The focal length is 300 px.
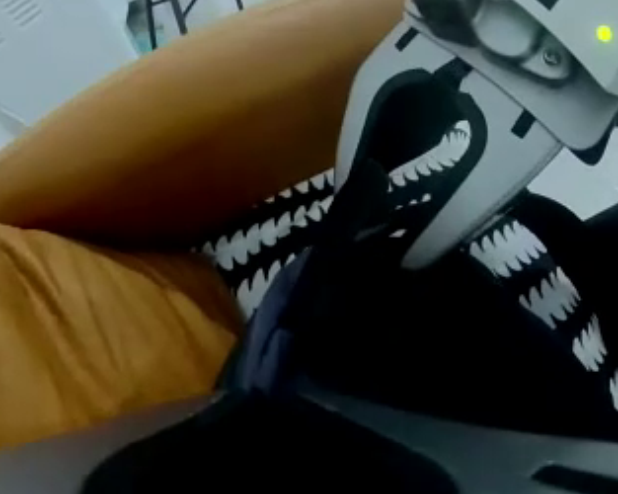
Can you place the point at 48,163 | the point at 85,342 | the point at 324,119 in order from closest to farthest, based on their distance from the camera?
1. the point at 85,342
2. the point at 48,163
3. the point at 324,119

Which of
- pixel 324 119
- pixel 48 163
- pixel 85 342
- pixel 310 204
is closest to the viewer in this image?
pixel 85 342

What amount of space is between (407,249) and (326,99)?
141mm

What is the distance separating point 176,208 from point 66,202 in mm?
87

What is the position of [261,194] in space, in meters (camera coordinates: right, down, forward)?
(-0.044, -0.050, 0.276)

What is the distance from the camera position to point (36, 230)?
156mm

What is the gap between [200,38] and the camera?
0.575 feet

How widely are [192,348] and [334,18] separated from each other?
0.249 metres

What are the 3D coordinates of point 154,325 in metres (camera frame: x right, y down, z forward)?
(-0.094, 0.049, 0.165)

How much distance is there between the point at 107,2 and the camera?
36.7cm

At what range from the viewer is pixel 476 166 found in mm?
120

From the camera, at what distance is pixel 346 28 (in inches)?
7.54

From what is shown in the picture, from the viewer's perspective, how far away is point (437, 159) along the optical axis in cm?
30.9

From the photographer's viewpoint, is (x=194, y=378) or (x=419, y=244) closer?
(x=419, y=244)

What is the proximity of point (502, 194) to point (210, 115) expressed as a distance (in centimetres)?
17.3

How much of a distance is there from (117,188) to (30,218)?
0.071 meters

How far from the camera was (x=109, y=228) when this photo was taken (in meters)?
0.202

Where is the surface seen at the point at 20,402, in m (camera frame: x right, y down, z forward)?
(-0.112, 0.064, 0.077)

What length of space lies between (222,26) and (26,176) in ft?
0.587

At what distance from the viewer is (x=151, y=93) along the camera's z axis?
0.551ft

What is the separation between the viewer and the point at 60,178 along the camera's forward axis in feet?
0.523

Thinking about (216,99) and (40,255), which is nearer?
(40,255)
